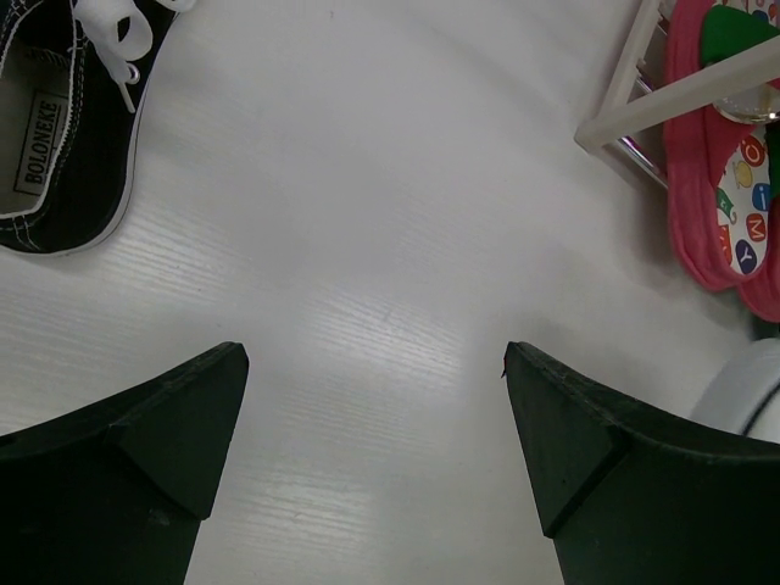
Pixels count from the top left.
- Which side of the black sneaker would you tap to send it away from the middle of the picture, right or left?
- right
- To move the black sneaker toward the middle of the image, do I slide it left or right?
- right
